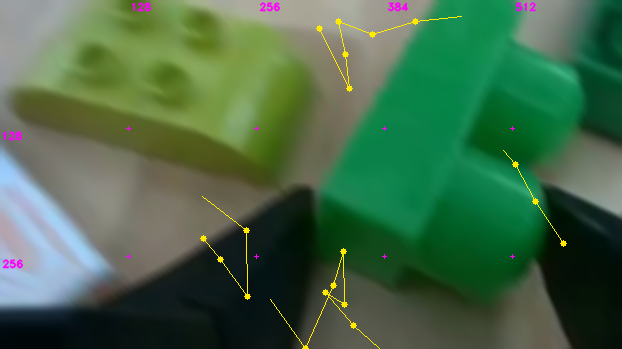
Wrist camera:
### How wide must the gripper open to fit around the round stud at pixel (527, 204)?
Approx. 21 mm.

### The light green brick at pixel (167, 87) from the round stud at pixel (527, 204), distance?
Approx. 74 mm.

